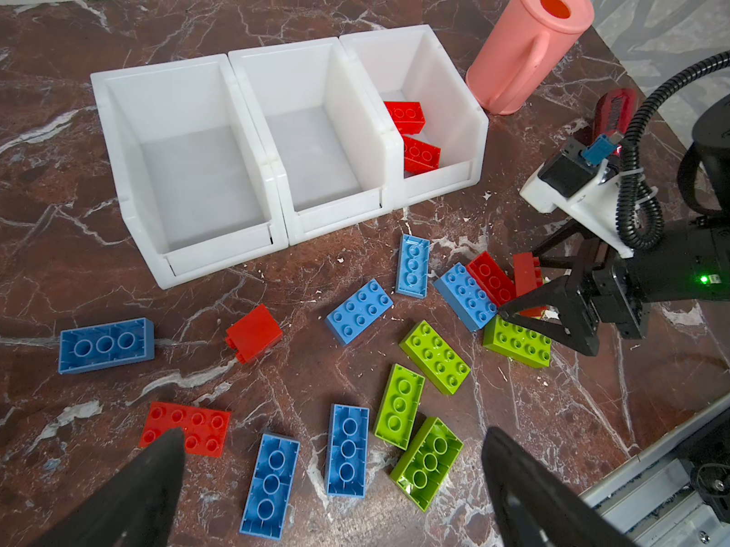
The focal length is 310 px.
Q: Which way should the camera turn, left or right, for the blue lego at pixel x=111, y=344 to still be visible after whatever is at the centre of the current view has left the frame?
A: left
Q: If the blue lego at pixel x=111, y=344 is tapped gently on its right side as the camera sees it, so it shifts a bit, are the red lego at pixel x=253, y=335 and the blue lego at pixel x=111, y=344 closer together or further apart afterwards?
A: further apart
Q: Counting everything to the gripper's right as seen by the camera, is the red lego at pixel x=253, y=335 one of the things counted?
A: no
